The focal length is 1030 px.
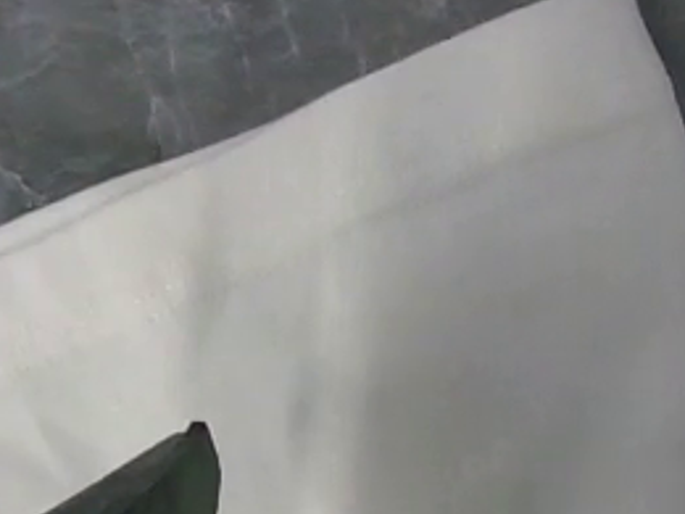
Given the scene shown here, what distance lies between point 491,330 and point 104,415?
7.1 cm

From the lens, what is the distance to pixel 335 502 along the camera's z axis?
170mm

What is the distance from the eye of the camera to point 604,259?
15.6 cm

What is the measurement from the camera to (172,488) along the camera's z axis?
13.1 centimetres

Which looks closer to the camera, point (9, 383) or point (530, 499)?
point (530, 499)

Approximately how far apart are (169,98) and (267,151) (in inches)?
0.82

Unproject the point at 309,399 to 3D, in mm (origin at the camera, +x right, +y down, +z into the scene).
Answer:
(-5, 24, 172)

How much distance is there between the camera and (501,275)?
0.162 metres

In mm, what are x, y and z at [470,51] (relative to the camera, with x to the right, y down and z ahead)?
(21, -33, 165)

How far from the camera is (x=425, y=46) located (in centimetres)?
16.8

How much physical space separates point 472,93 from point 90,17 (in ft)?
0.235

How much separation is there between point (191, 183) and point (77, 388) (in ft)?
0.137

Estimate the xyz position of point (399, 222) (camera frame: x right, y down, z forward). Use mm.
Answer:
(9, -5, 168)

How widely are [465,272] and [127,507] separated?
69mm

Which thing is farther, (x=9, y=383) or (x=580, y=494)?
(x=9, y=383)

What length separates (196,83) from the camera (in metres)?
0.183

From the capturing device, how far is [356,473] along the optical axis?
0.169 meters

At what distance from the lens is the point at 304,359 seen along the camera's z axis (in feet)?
0.567

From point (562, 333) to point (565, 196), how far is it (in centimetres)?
2.1

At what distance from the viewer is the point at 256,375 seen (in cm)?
17.6
